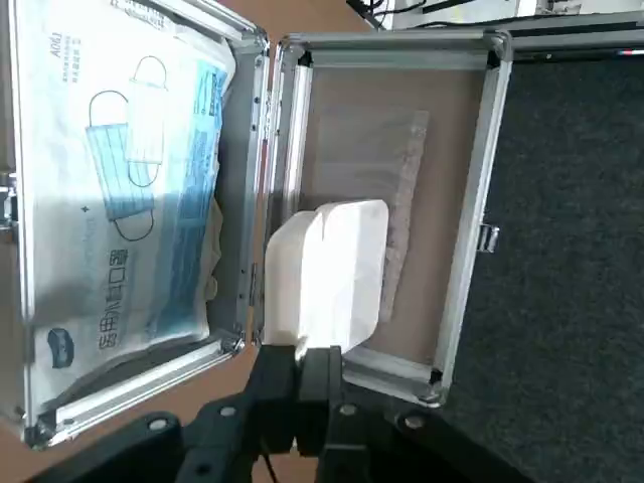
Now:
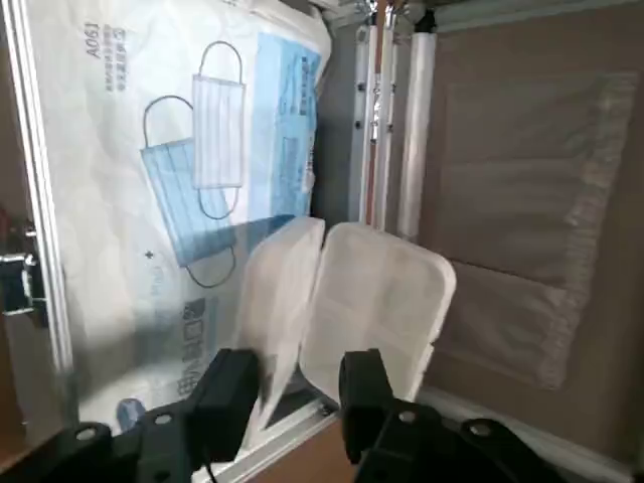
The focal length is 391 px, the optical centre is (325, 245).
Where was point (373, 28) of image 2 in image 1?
[267, 59]
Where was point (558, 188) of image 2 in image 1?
[387, 181]
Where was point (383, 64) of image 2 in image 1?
[274, 85]
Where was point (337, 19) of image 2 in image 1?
[240, 48]
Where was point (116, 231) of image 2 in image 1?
[61, 187]
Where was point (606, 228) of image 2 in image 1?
[413, 208]
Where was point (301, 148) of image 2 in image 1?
[209, 140]
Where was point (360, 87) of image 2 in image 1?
[256, 100]
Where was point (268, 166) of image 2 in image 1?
[182, 151]
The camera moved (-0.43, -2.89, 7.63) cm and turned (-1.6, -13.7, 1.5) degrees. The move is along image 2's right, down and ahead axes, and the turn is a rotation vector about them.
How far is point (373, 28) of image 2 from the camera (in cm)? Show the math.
In image 1: (267, 59)
Lens distortion: small
Corrected for the turn = (267, 59) rotated by (1.6, 13.7, -1.5) degrees = (356, 47)
Parallax in y = 47 − 28 = 19 px
Pixels from centre = 47 − 245 = -198 px
Depth = (focal length × move down − pixels from centre × move ahead) / parallax = (391 × (-2.89) − (-198) × 7.63) / 19 = (-1129.99 − (-1510.74)) / 19 = 380.75 / 19 = 20.0 cm
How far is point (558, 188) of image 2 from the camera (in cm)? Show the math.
In image 1: (387, 181)
Lens distortion: small
Corrected for the turn = (387, 181) rotated by (1.6, 13.7, -1.5) degrees = (487, 162)
Parallax in x = 487 − 558 = -71 px
Pixels from centre = 487 − 325 = 162 px
Depth = (focal length × move right − pixels from centre × move ahead) / parallax = (391 × (-0.43) − 162 × 7.63) / (-71) = (-168.13 − 1236.06) / (-71) = -1404.19 / (-71) = 19.8 cm
